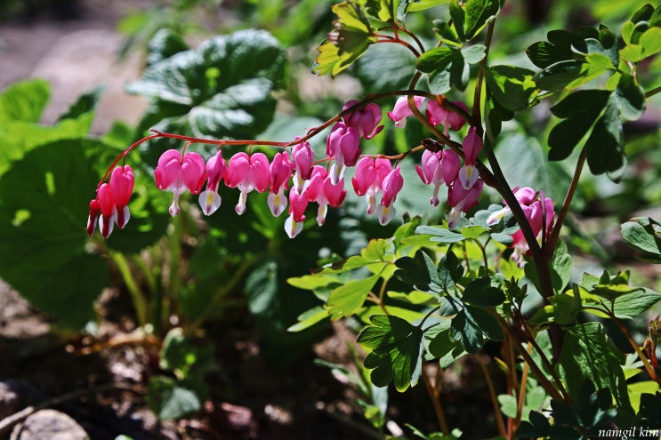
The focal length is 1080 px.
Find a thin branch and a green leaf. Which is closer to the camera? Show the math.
Thin branch: at (436, 402), depth ~ 73.9 cm
Green leaf: at (215, 86), depth ~ 100.5 cm
Compare the depths: 73.9 < 100.5
Answer: thin branch
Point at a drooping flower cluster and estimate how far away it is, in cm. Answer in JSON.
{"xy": [306, 173], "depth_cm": 64.5}
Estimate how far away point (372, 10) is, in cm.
61.6
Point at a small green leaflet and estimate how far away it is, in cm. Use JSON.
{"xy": [393, 351], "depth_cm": 64.4}
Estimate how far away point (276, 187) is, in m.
0.649
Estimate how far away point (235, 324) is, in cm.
109.6
